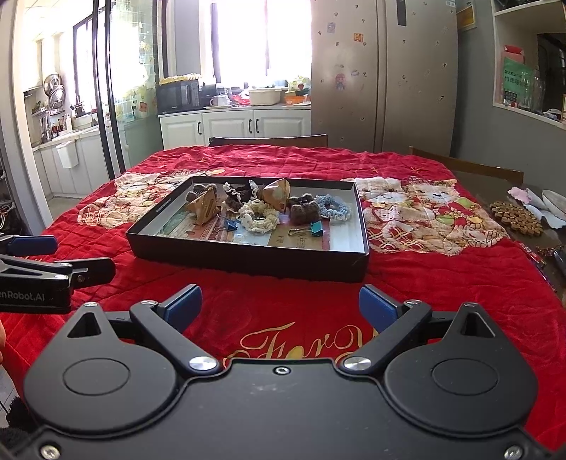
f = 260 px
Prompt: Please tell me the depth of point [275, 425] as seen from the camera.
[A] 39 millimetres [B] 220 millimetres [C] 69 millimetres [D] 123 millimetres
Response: [A]

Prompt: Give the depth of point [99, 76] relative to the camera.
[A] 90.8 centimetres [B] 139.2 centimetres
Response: [B]

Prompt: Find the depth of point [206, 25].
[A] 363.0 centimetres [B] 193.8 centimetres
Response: [B]

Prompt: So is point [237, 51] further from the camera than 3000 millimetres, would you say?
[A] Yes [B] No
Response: [B]

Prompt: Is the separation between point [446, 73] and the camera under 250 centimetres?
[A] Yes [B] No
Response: [A]

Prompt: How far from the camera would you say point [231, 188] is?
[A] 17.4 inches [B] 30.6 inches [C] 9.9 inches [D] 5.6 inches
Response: [A]

